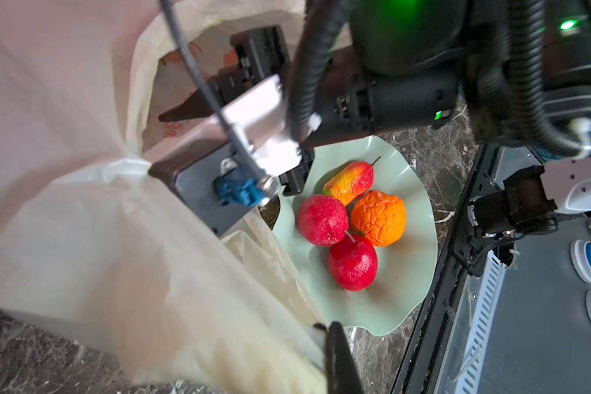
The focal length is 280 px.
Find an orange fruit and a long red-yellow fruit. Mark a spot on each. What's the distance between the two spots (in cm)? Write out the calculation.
Orange fruit: pixel (380, 210), depth ≈ 33.4 cm
Long red-yellow fruit: pixel (347, 186), depth ≈ 34.7 cm
Difference across the image ≈ 4.7 cm
Depth difference = 34.7 - 33.4 = 1.3 cm
Straight-line distance = sqrt(difference across the image^2 + depth difference^2) = sqrt(4.7^2 + 1.3^2) = 4.9 cm
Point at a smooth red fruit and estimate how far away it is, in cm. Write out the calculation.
Position in the image: (322, 221)
Edge pixels: (300, 209), (345, 231)
Size in the image = sqrt((345 - 300)^2 + (231 - 209)^2) = 50 px
Actual size ≈ 5.5 cm
Depth = focal length * actual size / size in the image = 280 * 5.5 / 50 = 30.8 cm
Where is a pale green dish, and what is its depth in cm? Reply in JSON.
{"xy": [374, 308], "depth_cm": 31.3}
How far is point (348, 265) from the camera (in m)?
0.306
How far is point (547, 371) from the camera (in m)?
0.461
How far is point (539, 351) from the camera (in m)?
0.469
